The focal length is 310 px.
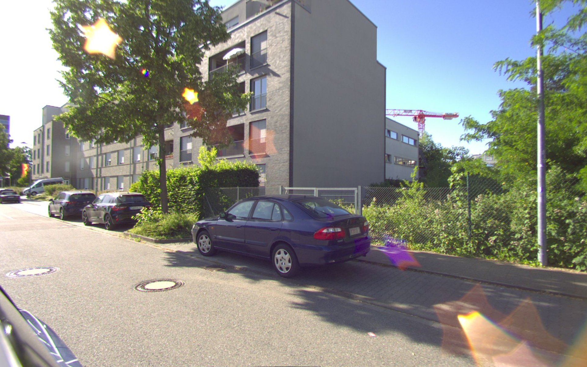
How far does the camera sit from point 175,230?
9.65 m

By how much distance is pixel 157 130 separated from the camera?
32.9 ft

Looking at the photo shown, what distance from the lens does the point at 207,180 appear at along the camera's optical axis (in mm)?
14226

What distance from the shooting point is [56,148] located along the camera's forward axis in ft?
174

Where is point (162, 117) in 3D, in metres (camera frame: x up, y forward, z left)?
(2.11, 10.13, 4.20)

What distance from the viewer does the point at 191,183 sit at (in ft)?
48.6

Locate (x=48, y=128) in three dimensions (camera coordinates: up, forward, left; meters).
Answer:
(9.38, 54.64, 43.15)

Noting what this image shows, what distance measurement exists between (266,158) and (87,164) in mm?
38373

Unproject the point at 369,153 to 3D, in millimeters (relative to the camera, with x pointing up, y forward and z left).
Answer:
(2484, 26655, -7012)

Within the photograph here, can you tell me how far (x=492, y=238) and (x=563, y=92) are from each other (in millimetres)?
3069

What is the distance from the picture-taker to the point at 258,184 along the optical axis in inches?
655

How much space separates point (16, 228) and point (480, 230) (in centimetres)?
1639

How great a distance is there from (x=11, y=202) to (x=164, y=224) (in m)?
34.0

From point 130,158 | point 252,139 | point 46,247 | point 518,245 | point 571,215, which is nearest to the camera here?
point 518,245

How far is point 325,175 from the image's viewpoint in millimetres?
21485

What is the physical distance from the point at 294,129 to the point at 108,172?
104 ft

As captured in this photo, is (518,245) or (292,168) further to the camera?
(292,168)

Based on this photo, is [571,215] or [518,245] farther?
[571,215]

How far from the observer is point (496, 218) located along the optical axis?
267 inches

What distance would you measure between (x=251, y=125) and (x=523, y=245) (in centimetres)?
1743

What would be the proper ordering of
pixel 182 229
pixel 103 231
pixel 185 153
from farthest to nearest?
pixel 185 153 → pixel 103 231 → pixel 182 229

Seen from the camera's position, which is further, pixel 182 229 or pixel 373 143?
pixel 373 143

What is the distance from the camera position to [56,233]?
1081 cm
